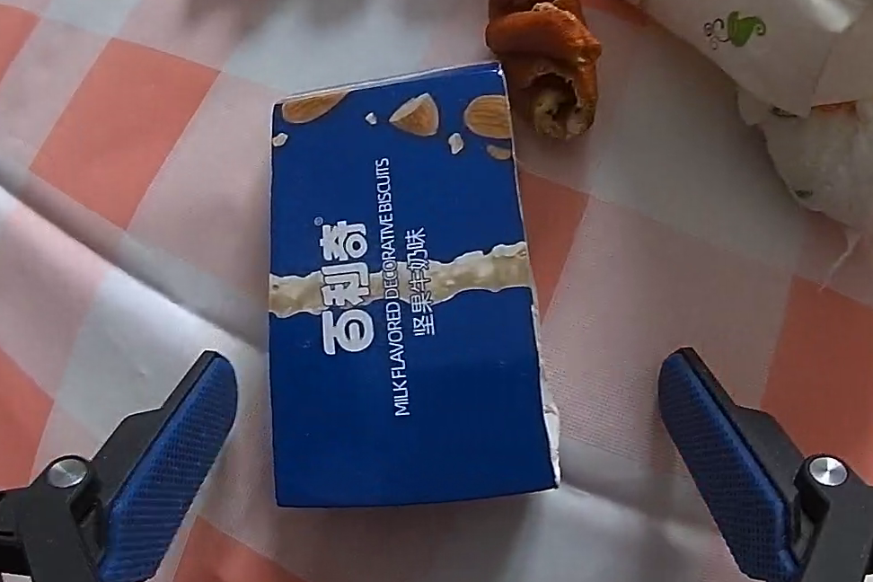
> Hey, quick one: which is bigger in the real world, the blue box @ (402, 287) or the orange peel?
blue box
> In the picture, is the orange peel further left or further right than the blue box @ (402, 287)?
right
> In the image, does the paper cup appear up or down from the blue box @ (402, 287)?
up
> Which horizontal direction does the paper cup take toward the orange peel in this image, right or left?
left
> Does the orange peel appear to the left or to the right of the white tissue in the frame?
left
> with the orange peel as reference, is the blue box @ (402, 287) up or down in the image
down
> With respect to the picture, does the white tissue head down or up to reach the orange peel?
up
